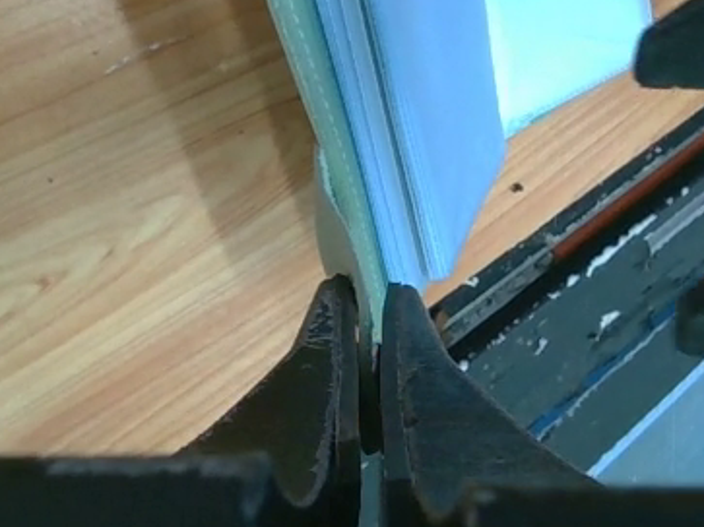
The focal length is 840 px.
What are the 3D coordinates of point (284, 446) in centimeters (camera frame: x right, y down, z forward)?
(-0.6, 1.7, 8.0)

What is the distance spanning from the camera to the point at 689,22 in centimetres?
16.9

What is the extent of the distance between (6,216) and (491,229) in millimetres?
152

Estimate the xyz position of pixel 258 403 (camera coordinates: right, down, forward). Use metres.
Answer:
(-0.010, 0.015, 0.093)

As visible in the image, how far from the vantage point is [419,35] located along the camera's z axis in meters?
0.178

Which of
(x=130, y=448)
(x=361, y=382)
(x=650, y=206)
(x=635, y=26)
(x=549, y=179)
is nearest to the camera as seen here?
(x=361, y=382)

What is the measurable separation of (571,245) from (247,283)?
150 mm

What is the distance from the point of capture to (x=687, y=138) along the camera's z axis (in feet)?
1.090

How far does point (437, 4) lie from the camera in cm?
18.4

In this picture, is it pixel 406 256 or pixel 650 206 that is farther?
pixel 650 206

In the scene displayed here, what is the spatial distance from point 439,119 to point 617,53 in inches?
3.67

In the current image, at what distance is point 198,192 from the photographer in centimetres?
19.7

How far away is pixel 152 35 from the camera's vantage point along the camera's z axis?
17.2 centimetres

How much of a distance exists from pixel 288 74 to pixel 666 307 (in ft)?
0.798

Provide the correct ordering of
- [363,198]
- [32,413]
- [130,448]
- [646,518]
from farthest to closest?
[130,448], [32,413], [363,198], [646,518]

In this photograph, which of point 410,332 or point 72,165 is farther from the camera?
point 72,165

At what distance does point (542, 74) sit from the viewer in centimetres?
23.8

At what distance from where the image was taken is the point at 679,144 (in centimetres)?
33.2

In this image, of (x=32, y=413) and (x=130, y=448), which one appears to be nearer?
(x=32, y=413)

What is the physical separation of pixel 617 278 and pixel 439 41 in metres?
0.183

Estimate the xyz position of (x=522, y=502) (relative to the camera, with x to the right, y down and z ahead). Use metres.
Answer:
(0.007, 0.009, 0.033)

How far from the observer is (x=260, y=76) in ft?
0.632

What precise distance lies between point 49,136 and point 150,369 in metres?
0.067
